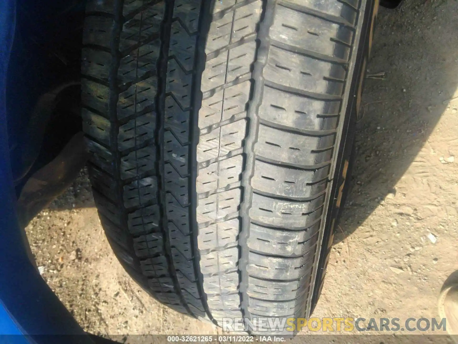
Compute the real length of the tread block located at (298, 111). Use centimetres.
My estimate is 5.6 centimetres.
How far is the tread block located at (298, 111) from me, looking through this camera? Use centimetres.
37.6 centimetres or so.
